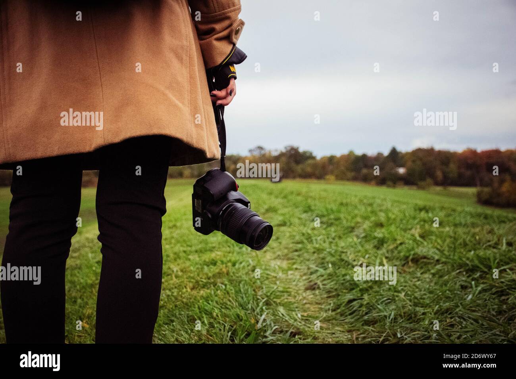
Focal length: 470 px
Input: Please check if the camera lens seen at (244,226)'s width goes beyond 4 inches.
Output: No.
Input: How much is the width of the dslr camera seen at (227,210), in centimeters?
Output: Close to 11 centimeters.
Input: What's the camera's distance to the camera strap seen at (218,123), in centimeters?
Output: About 96 centimeters.
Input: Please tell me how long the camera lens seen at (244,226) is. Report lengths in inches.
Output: 4 inches.
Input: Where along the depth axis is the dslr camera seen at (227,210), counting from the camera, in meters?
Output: The depth is 0.92 meters.
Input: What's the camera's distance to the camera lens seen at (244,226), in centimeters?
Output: Estimated at 89 centimeters.
